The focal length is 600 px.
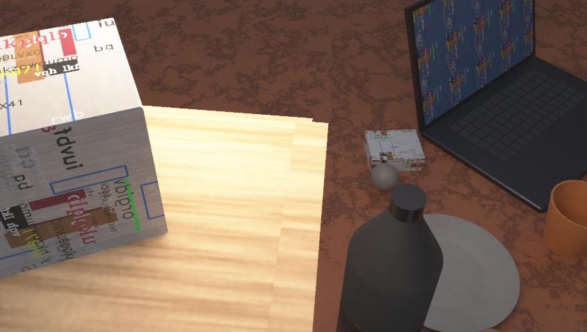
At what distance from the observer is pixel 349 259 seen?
54.5 cm

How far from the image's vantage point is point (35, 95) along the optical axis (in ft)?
0.724

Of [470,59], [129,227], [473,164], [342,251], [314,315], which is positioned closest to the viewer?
[129,227]

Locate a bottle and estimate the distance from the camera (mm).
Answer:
[391, 268], 515 mm

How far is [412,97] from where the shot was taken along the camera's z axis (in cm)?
109.2

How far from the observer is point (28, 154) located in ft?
0.697

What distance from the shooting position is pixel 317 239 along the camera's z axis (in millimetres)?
267

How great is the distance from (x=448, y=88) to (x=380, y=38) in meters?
0.262

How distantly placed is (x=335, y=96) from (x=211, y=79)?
234 millimetres

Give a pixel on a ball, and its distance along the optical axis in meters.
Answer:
[384, 176], 0.896 meters

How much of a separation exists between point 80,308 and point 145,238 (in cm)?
4.1

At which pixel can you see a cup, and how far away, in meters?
(561, 228), 0.807 meters

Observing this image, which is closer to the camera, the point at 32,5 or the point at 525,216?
the point at 525,216

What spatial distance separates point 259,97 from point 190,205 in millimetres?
816

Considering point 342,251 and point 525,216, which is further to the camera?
point 525,216

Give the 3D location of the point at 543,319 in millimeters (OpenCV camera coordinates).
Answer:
(323, 198, 771)

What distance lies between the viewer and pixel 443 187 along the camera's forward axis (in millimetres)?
933

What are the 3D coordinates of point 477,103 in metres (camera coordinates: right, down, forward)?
(0.328, -0.112, 1.065)

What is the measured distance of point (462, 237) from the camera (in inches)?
33.53

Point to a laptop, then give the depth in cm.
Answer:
[496,96], 107.9 cm

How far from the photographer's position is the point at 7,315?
9.35 inches
